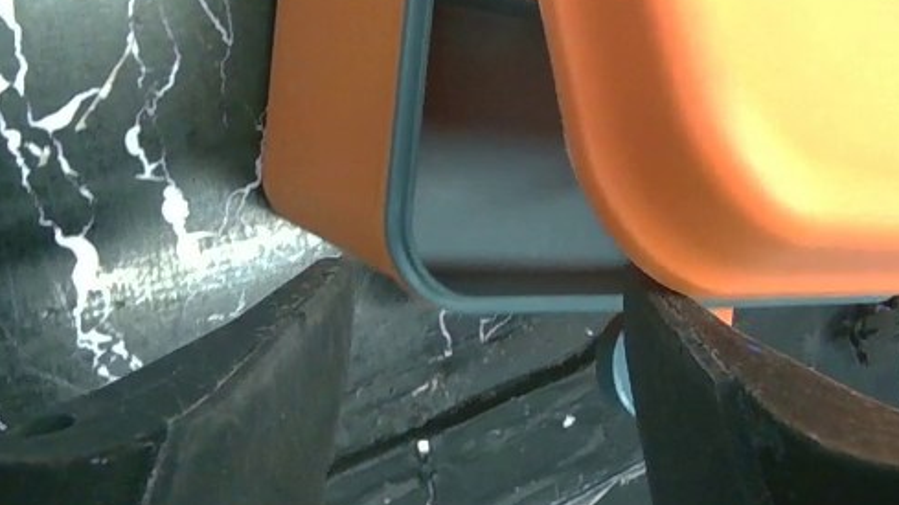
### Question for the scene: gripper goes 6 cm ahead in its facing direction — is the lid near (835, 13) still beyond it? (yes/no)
no

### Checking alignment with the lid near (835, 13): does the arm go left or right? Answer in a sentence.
Relative to the end effector, the lid near (835, 13) falls on the right.

